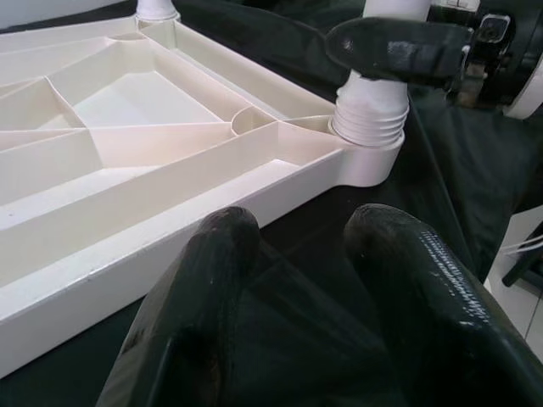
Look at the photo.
What's the distance to point <347, 170> from the camera position? Answer in a sentence. Answer: Seen from the camera, point <347, 170> lies at a depth of 21.4 cm.
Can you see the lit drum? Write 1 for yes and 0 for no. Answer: 0
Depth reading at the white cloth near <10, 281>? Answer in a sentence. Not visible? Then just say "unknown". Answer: unknown
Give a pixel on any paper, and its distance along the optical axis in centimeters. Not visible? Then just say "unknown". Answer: unknown
Is there a threaded collar in view? Write 1 for yes and 0 for no. Answer: 1
In this picture, how far from the camera is point <197, 170>? Answer in a sentence. Answer: The image puts point <197, 170> at a depth of 19.2 cm.
